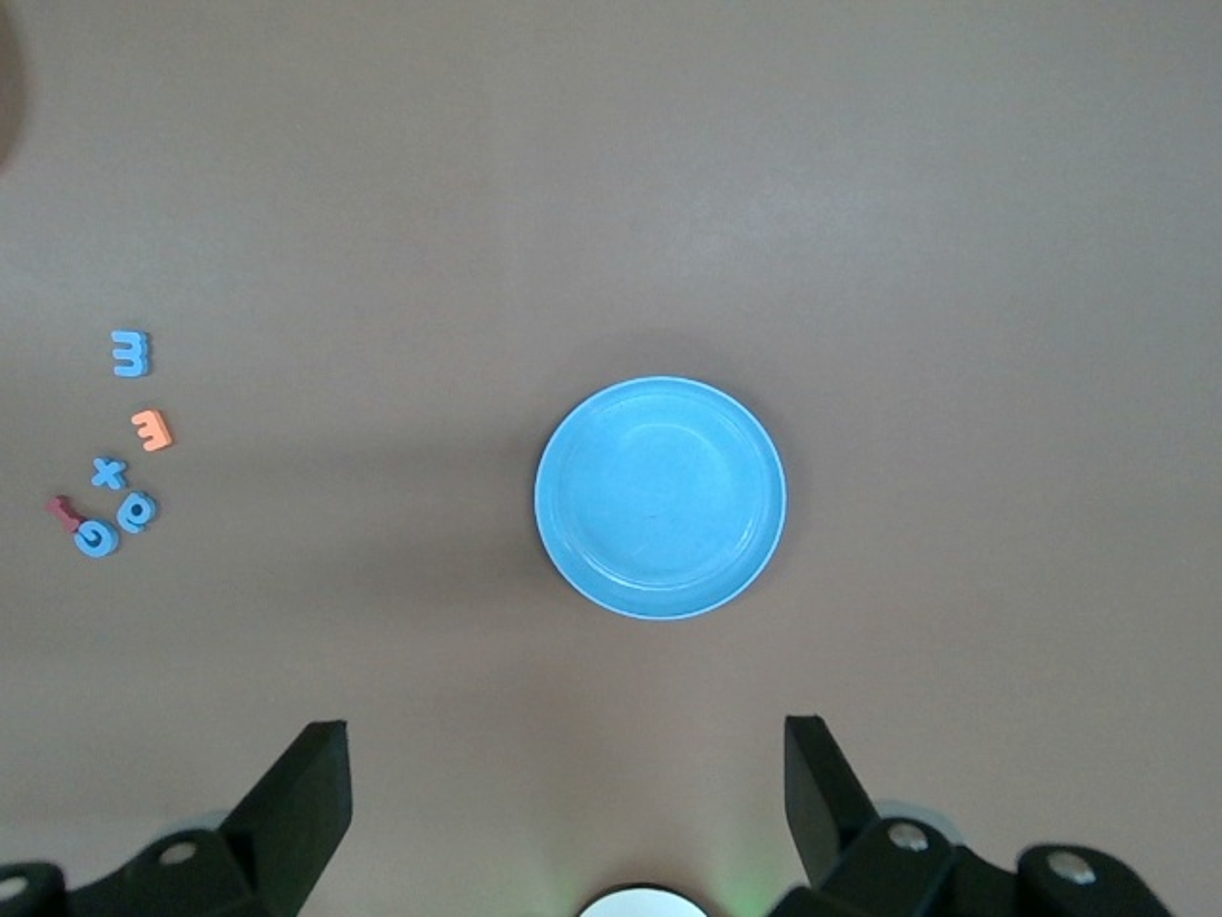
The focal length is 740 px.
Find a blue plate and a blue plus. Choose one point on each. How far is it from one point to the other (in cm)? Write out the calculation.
Blue plate: at (659, 486), depth ≈ 59.9 cm
Blue plus: at (111, 469), depth ≈ 61.5 cm
Gap across the image ≈ 45.9 cm
Depth gap = 61.5 − 59.9 = 1.6 cm
Total distance = √(gap across the image² + depth gap²) = √(45.9² + 1.6²) = 45.9 cm
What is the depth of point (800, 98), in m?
0.542
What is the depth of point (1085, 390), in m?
0.573
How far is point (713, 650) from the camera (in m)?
0.630
